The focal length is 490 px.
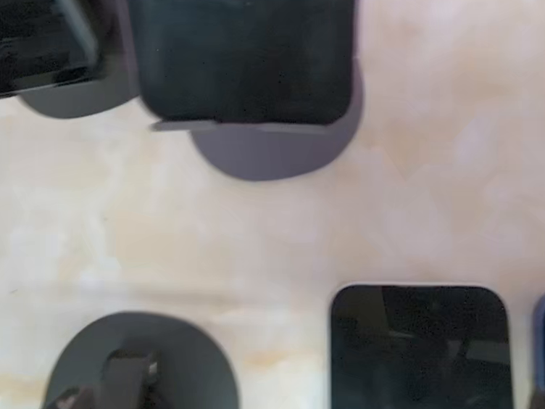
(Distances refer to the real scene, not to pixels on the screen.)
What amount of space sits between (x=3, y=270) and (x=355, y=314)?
0.154 m

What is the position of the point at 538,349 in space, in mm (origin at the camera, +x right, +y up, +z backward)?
(102, -51, -186)

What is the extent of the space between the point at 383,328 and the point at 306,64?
0.340 feet

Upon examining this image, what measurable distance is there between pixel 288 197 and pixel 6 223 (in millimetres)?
127

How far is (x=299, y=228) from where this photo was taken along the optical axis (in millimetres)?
212

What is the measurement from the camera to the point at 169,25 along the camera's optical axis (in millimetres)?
143

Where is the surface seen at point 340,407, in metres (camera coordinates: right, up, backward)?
(0.027, -0.071, -0.195)

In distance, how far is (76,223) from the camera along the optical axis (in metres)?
0.226

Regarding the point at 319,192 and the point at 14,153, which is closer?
the point at 319,192

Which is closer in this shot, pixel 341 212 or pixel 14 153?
pixel 341 212

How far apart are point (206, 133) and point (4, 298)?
0.109 meters

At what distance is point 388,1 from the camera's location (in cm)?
21.5

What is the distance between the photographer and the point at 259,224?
0.215 metres

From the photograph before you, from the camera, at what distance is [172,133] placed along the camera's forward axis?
22.5 cm

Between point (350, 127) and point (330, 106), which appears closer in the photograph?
point (330, 106)

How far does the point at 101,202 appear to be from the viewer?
22.5cm

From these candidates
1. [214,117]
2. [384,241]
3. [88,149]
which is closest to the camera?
[214,117]

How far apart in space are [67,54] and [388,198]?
0.447 ft

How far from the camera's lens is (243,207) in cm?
21.6

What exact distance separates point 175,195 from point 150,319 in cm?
4.9

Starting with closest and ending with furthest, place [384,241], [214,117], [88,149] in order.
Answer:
[214,117], [384,241], [88,149]

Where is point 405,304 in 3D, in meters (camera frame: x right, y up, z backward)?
(0.053, -0.036, -0.193)

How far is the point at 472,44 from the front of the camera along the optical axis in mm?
208
